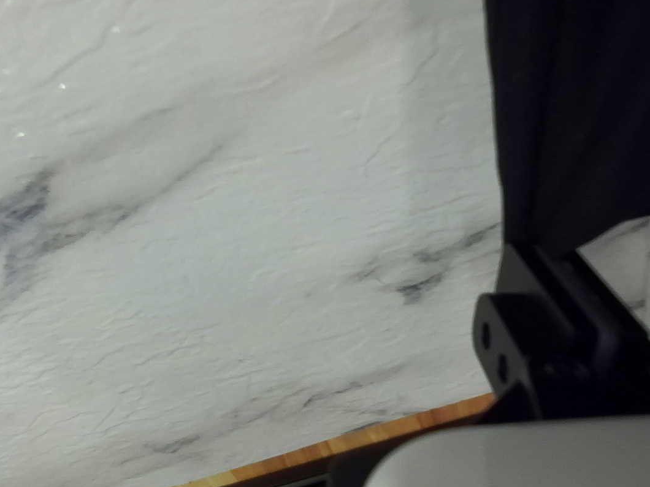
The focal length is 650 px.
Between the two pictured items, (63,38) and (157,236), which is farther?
(157,236)

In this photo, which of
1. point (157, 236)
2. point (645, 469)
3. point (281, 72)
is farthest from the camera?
point (157, 236)

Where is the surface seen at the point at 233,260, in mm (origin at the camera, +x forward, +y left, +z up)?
(203, 29, -5)

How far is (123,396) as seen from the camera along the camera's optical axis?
0.230 m

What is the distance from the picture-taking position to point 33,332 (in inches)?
8.11

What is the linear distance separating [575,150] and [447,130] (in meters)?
0.036

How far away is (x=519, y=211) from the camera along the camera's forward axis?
0.601 feet

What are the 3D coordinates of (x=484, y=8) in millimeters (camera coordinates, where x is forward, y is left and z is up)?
(170, -40, 59)

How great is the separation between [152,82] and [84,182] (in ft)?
0.118

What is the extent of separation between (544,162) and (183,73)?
102 millimetres

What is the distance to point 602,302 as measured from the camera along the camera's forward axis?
0.131 meters

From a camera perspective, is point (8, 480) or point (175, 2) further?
point (8, 480)

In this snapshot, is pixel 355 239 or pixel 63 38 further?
pixel 355 239

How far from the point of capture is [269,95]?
0.174 m

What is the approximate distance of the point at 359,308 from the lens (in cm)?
22.3

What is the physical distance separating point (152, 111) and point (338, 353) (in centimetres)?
11.1

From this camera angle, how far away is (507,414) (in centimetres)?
10.8

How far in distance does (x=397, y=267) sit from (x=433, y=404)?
0.075m

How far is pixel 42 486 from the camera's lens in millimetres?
253

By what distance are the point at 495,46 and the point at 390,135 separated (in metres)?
0.035

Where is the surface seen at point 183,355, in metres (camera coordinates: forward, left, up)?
(0.223, 0.050, -0.040)

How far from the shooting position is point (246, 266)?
0.205m

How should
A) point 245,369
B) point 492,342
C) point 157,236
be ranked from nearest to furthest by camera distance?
point 492,342 → point 157,236 → point 245,369
